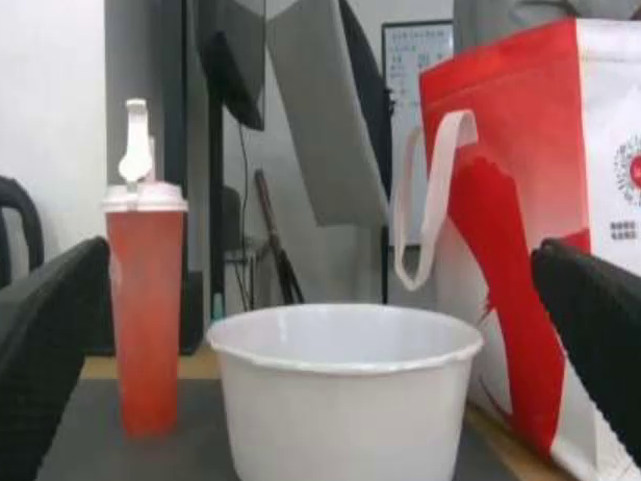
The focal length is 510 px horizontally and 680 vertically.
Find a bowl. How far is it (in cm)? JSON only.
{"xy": [345, 411], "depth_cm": 31.6}
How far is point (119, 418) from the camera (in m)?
0.55
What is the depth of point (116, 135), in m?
0.96
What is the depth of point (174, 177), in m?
1.05
